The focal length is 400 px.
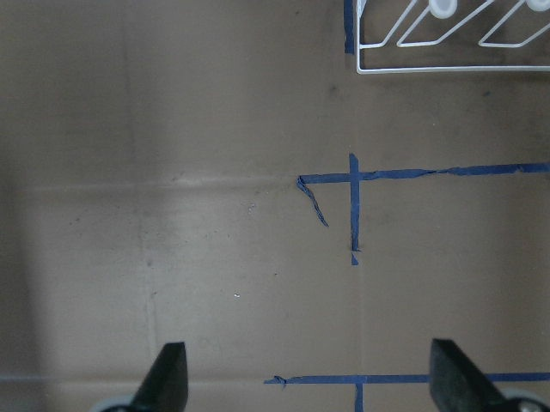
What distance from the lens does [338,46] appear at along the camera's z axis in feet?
1.425

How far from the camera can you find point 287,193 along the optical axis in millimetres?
456

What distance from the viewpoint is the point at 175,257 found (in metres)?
0.474

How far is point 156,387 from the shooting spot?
0.115 meters

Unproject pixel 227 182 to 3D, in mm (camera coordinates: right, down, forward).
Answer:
(-57, -27, 460)

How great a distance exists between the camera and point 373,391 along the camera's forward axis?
0.472 meters

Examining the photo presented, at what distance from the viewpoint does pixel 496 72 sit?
1.396 ft

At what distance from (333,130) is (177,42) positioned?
0.201 metres

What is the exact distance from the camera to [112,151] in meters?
0.466

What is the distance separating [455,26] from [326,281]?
0.309 meters

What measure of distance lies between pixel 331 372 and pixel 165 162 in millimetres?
315

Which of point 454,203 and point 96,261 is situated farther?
point 96,261

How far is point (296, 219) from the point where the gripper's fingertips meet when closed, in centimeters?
30.1

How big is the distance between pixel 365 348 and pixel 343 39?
352mm

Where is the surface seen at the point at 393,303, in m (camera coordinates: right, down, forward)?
(0.134, 0.112, 0.460)

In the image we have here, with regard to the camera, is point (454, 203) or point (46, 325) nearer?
point (454, 203)

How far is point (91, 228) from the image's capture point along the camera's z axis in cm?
47.8

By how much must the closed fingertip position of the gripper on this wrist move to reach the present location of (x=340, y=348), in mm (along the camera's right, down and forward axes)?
(63, 111, 310)

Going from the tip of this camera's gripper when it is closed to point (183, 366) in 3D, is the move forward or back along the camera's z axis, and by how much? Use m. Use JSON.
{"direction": "back", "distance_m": 0.019}

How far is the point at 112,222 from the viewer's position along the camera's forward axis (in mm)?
475

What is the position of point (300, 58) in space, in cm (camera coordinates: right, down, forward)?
(2.6, -16.2, 43.9)

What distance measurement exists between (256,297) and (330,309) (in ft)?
0.287

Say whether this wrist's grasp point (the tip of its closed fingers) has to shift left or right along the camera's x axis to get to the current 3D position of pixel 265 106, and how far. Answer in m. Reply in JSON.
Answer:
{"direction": "left", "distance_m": 0.025}

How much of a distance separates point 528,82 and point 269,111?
27.9cm

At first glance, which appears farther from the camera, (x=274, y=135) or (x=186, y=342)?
(x=186, y=342)
